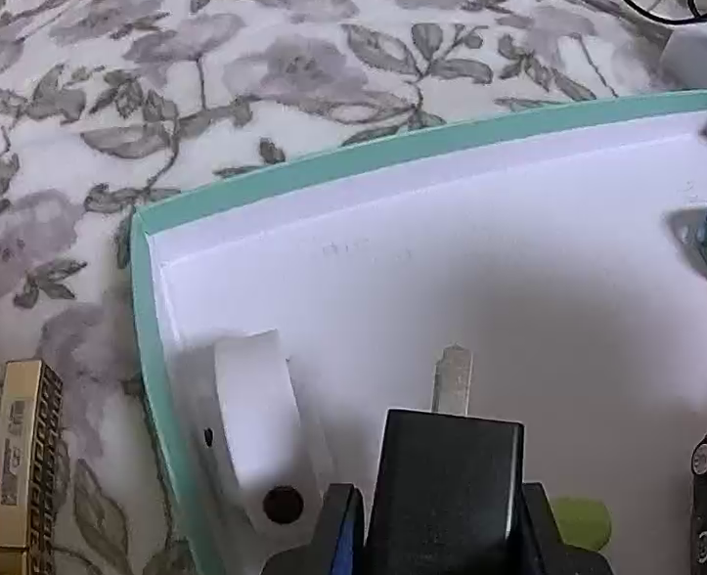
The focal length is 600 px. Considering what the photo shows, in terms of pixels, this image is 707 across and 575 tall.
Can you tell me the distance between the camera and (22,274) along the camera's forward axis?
227 mm

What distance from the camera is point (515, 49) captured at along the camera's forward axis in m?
0.314

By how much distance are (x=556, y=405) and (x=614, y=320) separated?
0.045 m

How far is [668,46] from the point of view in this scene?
31.1 centimetres

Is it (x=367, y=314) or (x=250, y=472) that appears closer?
(x=250, y=472)

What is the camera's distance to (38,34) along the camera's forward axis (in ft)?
1.105

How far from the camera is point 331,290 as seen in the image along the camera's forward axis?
0.716 ft

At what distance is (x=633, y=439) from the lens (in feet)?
0.605

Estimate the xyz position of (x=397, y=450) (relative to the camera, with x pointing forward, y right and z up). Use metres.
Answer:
(0.112, 0.008, -0.031)

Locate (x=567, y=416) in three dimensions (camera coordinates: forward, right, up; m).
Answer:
(0.190, 0.072, -0.043)

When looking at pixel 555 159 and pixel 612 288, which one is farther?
pixel 555 159

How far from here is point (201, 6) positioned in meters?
0.342

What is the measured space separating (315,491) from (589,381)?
11.0cm

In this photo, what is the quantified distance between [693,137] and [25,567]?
1.150 ft

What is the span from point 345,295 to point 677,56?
26.0 centimetres

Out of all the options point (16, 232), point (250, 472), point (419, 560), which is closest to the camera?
point (419, 560)

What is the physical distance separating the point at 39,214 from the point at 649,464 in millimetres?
268

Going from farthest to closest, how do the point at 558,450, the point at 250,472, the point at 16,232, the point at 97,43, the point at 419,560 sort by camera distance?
1. the point at 97,43
2. the point at 16,232
3. the point at 558,450
4. the point at 250,472
5. the point at 419,560

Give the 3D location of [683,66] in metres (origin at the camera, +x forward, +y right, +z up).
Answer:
(0.305, 0.192, 0.139)

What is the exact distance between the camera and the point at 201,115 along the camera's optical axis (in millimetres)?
276

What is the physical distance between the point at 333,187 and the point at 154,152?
9.4cm

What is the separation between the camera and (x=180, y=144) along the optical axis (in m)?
0.266

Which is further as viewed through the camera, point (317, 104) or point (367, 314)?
point (317, 104)
